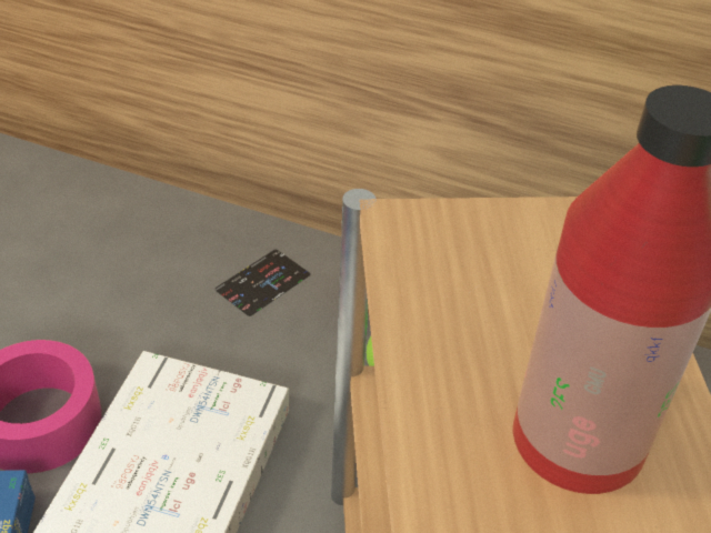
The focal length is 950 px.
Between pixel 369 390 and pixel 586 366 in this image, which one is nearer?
pixel 586 366

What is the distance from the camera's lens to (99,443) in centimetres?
78.3

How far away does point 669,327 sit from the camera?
353 millimetres

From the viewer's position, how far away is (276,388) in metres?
0.832

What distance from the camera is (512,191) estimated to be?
117.0 centimetres

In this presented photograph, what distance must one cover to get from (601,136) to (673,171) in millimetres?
773

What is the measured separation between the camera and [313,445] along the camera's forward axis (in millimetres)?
830

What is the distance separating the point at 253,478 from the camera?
781 mm

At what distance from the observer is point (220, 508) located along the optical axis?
74.4 centimetres

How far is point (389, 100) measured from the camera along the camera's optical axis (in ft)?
3.783

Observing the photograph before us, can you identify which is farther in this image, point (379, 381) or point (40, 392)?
point (40, 392)

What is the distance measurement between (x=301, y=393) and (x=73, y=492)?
22.0 centimetres

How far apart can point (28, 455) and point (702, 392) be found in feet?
1.789

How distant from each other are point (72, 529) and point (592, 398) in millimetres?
484

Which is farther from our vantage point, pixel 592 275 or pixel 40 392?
pixel 40 392

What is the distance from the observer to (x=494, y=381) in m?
0.475

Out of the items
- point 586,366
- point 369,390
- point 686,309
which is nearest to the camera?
point 686,309

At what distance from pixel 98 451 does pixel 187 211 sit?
34.3 centimetres

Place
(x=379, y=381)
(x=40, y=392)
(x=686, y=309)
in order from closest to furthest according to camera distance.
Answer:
(x=686, y=309)
(x=379, y=381)
(x=40, y=392)

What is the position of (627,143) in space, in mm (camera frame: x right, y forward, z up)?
(304, 1066, 137)

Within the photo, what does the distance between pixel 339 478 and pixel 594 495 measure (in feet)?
1.181

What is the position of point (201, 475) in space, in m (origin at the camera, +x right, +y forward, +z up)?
(-0.124, 0.765, -0.168)

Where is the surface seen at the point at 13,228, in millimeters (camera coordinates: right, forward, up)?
(-364, 1016, 41)
